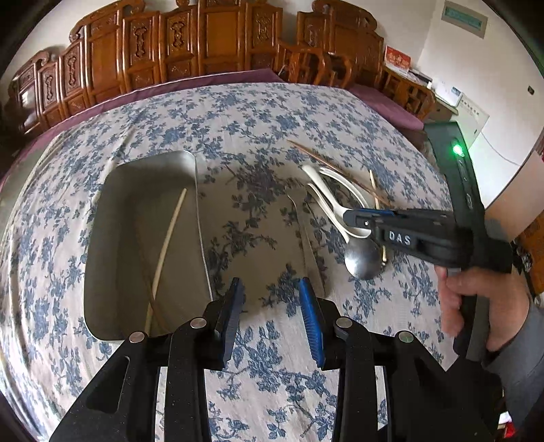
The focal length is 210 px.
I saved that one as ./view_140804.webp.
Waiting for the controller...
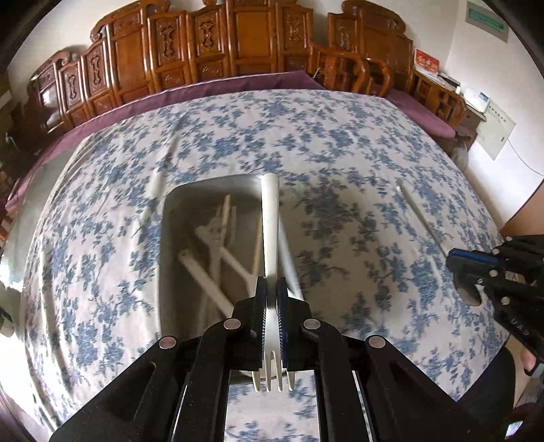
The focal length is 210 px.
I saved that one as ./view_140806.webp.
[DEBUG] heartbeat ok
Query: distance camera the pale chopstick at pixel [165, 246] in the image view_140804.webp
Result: 0.212 metres
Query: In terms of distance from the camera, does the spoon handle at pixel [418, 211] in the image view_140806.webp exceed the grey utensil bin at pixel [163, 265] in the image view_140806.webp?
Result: yes
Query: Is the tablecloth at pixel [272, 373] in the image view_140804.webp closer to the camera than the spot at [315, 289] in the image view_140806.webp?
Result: yes
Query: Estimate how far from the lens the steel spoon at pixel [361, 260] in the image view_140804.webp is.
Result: 0.208 metres
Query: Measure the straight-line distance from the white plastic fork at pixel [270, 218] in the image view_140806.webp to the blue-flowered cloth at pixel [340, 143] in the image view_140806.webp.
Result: 0.332 metres
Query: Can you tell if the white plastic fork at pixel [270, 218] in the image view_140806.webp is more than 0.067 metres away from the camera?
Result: yes
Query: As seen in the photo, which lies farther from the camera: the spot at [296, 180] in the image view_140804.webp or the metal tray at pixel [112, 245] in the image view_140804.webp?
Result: the spot at [296, 180] in the image view_140804.webp
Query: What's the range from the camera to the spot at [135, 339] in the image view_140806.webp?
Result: 0.176 metres
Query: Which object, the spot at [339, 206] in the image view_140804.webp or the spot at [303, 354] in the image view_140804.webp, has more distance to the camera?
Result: the spot at [339, 206] in the image view_140804.webp
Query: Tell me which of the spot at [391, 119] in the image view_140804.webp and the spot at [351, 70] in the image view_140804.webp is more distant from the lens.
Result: the spot at [391, 119] in the image view_140804.webp
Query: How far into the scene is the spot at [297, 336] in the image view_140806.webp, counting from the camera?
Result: 0.076 metres
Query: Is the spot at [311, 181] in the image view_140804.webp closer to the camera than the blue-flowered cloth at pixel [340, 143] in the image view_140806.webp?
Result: yes
